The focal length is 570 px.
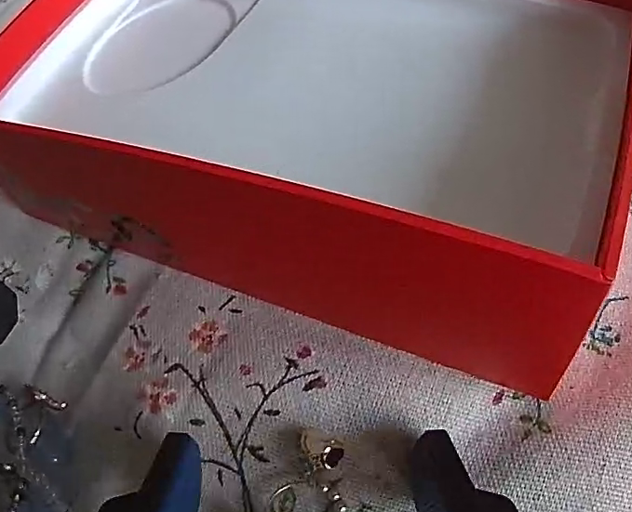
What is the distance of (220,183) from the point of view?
0.10m

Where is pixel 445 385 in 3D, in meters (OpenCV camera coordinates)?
(0.030, 0.029, 0.127)

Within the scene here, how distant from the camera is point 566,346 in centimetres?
9.4

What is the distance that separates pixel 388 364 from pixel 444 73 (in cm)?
7.0

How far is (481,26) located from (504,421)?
96mm

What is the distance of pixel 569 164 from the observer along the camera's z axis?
0.10m

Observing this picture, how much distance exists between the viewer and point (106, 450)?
0.432 feet

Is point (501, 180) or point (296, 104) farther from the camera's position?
point (296, 104)

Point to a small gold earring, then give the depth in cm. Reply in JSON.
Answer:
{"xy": [325, 454], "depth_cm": 12.2}

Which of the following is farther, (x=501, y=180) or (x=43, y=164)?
(x=43, y=164)

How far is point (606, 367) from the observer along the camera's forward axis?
0.404 ft

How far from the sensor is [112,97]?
0.514 ft

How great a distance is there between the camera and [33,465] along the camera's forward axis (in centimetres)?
13.4

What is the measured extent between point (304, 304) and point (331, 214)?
0.151 ft

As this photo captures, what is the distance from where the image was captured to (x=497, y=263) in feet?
0.27

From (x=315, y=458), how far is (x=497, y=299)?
0.188ft

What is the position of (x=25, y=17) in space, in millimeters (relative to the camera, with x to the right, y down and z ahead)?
(-93, -80, 159)

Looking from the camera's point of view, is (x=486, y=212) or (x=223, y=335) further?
(x=223, y=335)
